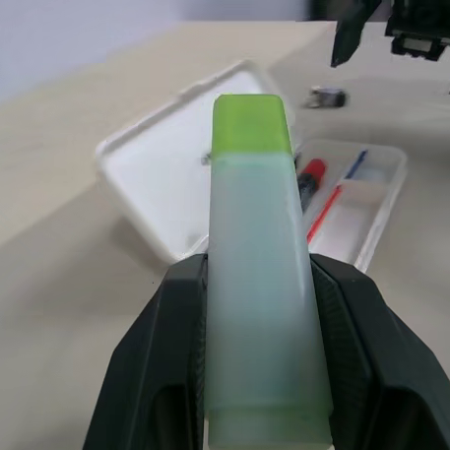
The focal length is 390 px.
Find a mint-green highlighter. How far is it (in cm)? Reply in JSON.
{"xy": [256, 287], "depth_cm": 8.4}
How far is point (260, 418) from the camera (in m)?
0.07
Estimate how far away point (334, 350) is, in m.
0.07
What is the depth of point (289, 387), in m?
0.07
